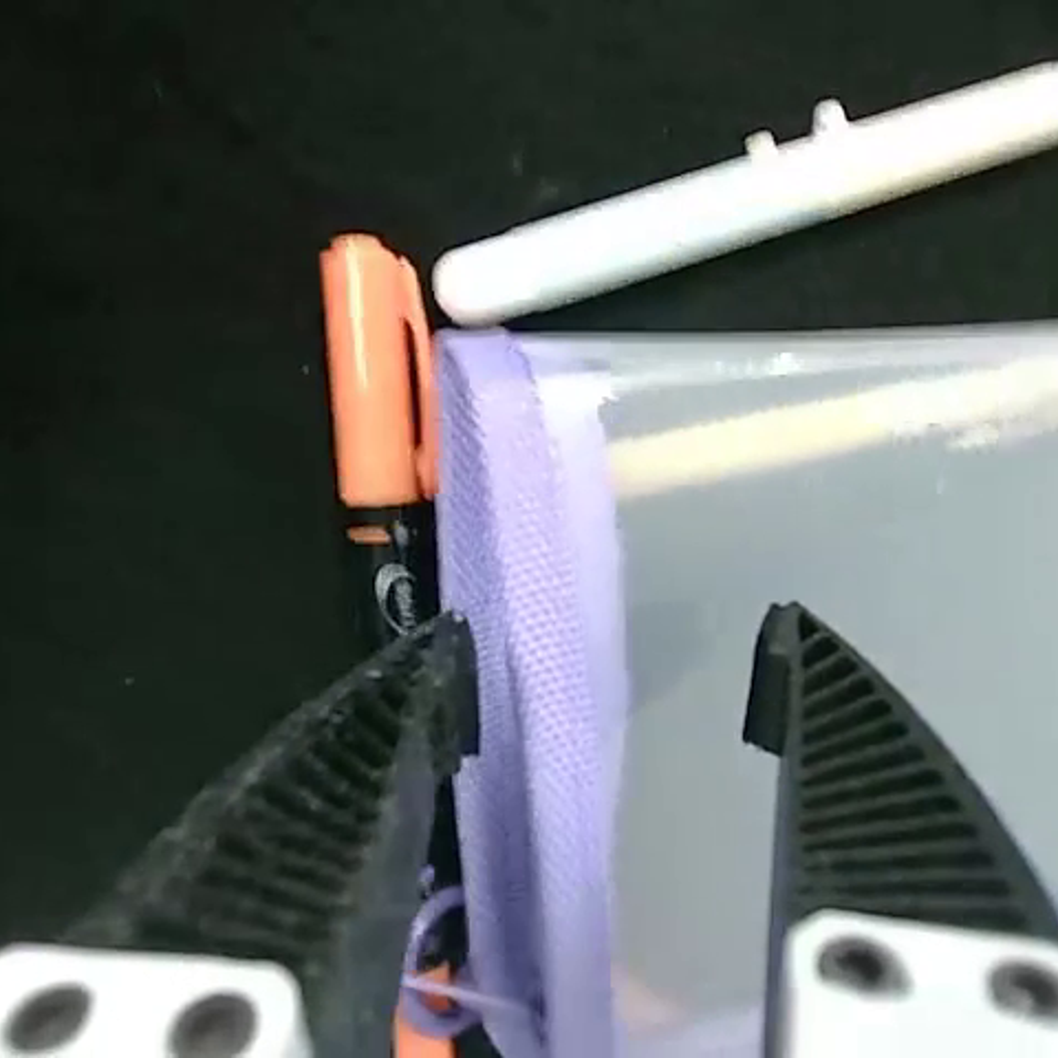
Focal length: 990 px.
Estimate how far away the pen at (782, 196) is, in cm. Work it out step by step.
Physical size ≈ 2.0 cm
Edges: (762, 134), (793, 230)
Size in the image = √((793 - 762)² + (230 - 134)²) = 101 px
Distance = focal length × physical size / size in the image = 990 × 2.0 / 101 = 19.6 cm
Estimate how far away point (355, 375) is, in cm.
16.5
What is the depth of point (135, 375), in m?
0.16
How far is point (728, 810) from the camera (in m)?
0.19
